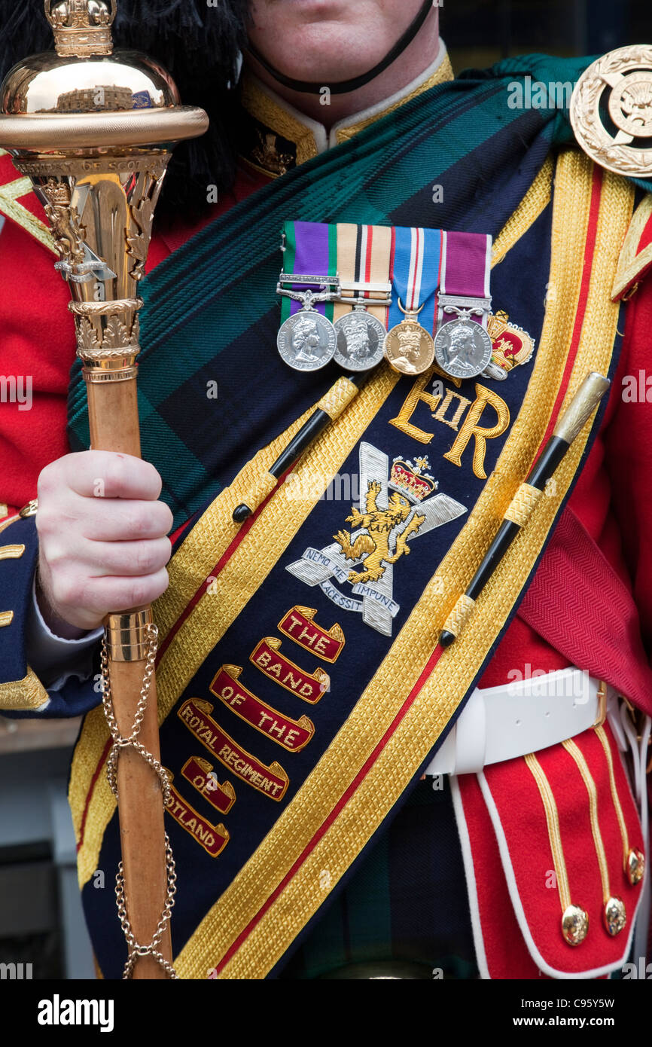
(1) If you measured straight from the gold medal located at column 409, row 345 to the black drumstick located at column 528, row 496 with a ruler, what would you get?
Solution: Straight-line distance, the gold medal located at column 409, row 345 to the black drumstick located at column 528, row 496: 104 millimeters.
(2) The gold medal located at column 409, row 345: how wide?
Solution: A grasp on the gold medal located at column 409, row 345 requires a jaw opening of about 27 millimeters.
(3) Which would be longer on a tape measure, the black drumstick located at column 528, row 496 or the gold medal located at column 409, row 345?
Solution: By real-world size, the winner out of the black drumstick located at column 528, row 496 and the gold medal located at column 409, row 345 is the black drumstick.
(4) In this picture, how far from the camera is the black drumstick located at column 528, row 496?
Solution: The range from the camera to the black drumstick located at column 528, row 496 is 969 millimeters.
